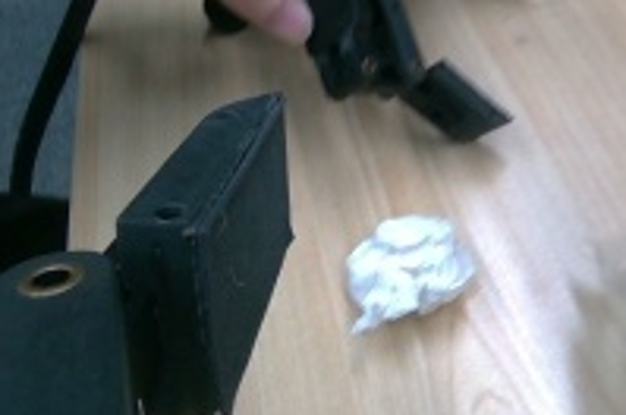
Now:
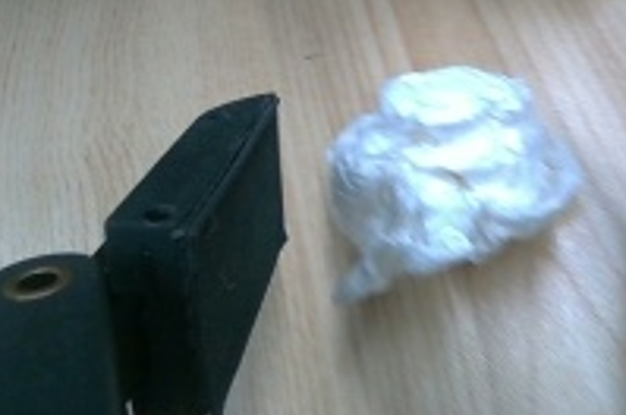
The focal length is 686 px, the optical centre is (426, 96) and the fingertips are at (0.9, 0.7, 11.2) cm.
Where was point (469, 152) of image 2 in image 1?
[418, 259]
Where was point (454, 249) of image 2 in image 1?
[410, 305]
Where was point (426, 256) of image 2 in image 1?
[396, 310]
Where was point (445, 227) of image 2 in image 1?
[406, 294]
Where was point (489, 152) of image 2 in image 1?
[428, 258]
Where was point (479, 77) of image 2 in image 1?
[425, 220]
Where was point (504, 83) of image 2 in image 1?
[438, 223]
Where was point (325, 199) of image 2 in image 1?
[345, 286]
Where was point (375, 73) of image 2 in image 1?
[371, 215]
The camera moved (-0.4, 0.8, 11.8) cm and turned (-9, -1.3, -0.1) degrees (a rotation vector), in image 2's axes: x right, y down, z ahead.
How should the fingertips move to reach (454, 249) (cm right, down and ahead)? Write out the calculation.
In image 1: (410, 305)
Lens distortion: small
Corrected for the turn = (410, 305) rotated by (9, 1.3, 0.1) degrees = (426, 192)
Shift in y = 192 - 249 = -57 px
Pixels from centre = 192 - 96 = 96 px
Depth = (focal length · move down - pixels from centre · move ahead) / shift = (686 · 0.8 - 96 · 11.8) / (-57) = (548.8 - 1132.8) / (-57) = -584 / (-57) = 10.2 cm
Right of the camera = (x - centre x) · depth / focal length = (454 - 426) · 10.2 / 686 = 0.4 cm
Down from the camera = (y - centre y) · depth / focal length = (249 - 96) · 10.2 / 686 = 2.3 cm
Offset = (right, down, depth) - fingertips = (0.4, 2.3, 10.2) - (0.9, 0.7, 11.2) = (-0.5, 1.6, -1.0) cm
Would the fingertips close on that exact spot? maybe
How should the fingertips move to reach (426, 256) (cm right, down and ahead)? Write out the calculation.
In image 1: (396, 310)
Lens distortion: small
Corrected for the turn = (396, 310) rotated by (9, 1.3, 0.1) degrees = (412, 196)
Shift in y = 196 - 256 = -60 px
Pixels from centre = 196 - 96 = 100 px
Depth = (focal length · move down - pixels from centre · move ahead) / shift = (686 · 0.8 - 100 · 11.8) / (-60) = (548.8 - 1180) / (-60) = -631.2 / (-60) = 10.5 cm
Right of the camera = (x - centre x) · depth / focal length = (426 - 426) · 10.5 / 686 = 0.0 cm
Down from the camera = (y - centre y) · depth / focal length = (256 - 96) · 10.5 / 686 = 2.4 cm
Offset = (right, down, depth) - fingertips = (0.0, 2.4, 10.5) - (0.9, 0.7, 11.2) = (-0.9, 1.7, -0.7) cm
Would the fingertips close on that exact spot? maybe
